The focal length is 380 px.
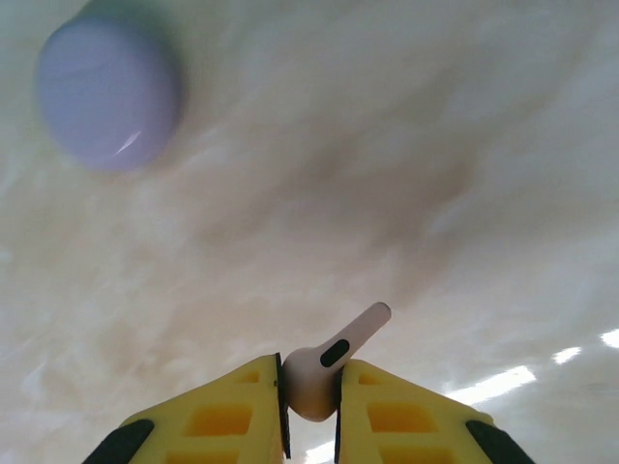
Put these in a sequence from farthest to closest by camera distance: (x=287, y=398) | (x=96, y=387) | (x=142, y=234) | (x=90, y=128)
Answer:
(x=96, y=387) → (x=142, y=234) → (x=90, y=128) → (x=287, y=398)

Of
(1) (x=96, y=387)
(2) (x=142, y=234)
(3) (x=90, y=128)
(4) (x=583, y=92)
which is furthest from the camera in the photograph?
(1) (x=96, y=387)

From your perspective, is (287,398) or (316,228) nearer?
(287,398)

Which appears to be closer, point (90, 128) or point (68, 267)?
point (90, 128)

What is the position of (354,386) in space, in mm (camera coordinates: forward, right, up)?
(75, 9, -30)

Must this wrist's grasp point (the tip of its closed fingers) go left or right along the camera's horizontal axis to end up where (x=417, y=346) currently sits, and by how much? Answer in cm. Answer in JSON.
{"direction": "right", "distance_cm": 3.5}

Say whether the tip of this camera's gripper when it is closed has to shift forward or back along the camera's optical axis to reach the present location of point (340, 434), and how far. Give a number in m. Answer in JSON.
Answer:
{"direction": "back", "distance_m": 0.031}

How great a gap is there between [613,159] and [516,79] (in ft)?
0.112

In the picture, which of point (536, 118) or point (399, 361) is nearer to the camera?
point (536, 118)

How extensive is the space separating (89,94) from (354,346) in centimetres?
11.1

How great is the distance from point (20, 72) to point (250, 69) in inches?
3.85

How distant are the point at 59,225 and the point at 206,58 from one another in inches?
3.69

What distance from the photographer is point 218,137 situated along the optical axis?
132 mm

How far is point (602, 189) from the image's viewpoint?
105 millimetres

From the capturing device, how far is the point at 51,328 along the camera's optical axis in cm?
16.9

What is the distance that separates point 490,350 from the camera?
0.396 ft

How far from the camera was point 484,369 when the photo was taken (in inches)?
4.82

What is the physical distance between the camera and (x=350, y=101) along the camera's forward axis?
0.389ft

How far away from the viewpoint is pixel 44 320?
0.169m

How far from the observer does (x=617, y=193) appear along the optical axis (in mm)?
104

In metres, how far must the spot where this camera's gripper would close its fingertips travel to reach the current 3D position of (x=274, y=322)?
0.048

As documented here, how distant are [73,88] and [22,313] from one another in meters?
0.112

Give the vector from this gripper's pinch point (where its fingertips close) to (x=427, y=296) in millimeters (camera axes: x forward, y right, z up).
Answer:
(30, 38, 16)

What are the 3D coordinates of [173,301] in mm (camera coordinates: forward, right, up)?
(149, -53, -26)

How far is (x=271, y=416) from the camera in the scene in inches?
2.54

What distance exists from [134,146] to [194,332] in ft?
0.239

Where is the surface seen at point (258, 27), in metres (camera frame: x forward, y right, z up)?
(0.122, -0.016, 0.067)
